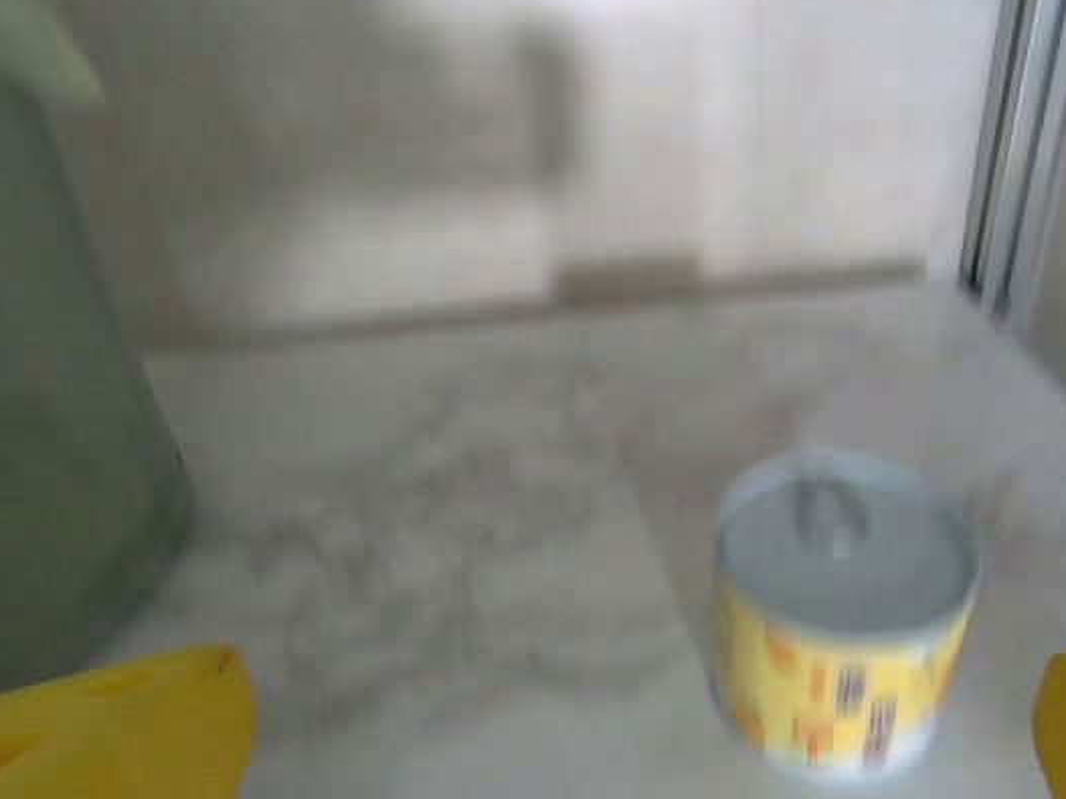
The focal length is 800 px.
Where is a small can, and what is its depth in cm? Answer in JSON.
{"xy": [840, 611], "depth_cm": 21.0}
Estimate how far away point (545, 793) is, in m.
0.235
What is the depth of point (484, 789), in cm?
23.7
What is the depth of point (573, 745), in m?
0.248
